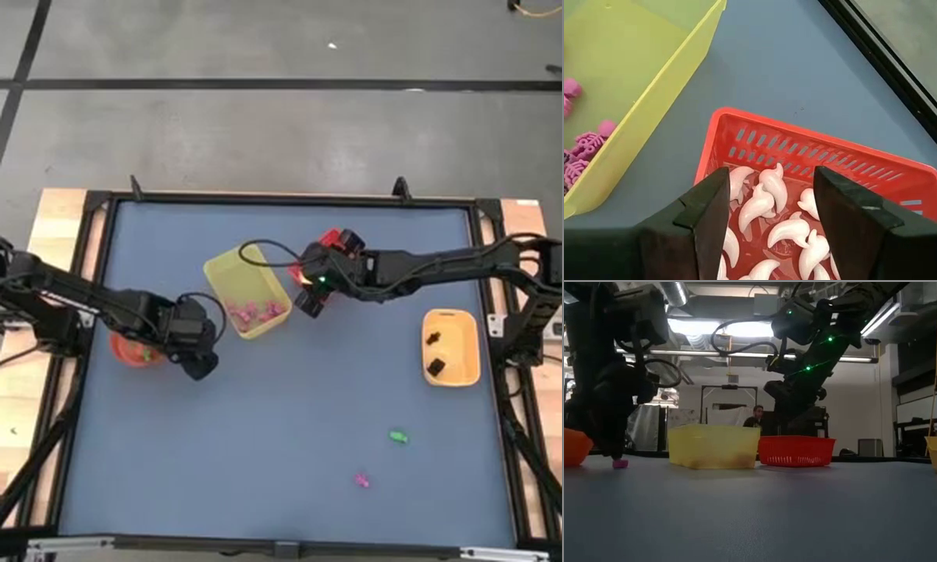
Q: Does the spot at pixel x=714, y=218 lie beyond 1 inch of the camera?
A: Yes
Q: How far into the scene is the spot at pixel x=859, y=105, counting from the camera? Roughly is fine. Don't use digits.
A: Ten inches
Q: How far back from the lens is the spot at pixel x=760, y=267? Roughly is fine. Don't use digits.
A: Six inches
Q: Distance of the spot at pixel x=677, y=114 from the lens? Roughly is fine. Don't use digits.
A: Eight inches
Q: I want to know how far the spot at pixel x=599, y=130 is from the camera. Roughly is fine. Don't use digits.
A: Seven inches
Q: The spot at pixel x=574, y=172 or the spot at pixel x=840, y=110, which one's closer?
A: The spot at pixel x=574, y=172
